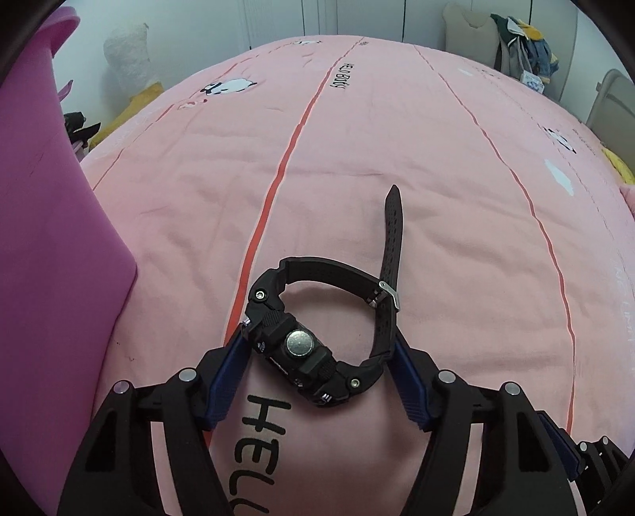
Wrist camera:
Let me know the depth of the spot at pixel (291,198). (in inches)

I'd say 6.7 inches.

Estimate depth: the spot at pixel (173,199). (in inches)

6.9 inches from the camera.

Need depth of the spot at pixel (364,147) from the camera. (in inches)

It's 8.1 inches away.

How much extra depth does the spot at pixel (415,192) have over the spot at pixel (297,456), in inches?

3.3 inches.

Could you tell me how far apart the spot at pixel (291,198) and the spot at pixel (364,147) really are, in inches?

roughly 3.7 inches

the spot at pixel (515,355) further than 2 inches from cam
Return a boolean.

True

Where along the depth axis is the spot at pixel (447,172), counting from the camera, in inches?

It's roughly 7.6 inches from the lens.

